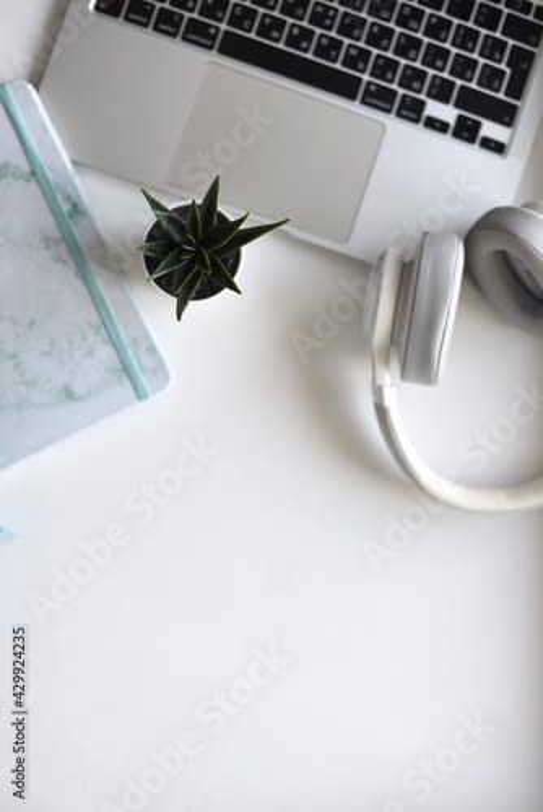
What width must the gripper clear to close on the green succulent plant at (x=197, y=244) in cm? About 8.0 centimetres across.
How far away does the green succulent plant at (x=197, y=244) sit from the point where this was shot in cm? Somewhere near 66.3 centimetres.
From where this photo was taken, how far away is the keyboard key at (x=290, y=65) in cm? Roughly 69.4 centimetres from the viewpoint.
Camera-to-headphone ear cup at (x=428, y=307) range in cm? Its depth is about 65.8 centimetres.
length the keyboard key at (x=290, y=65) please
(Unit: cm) Maybe 8.7 centimetres.
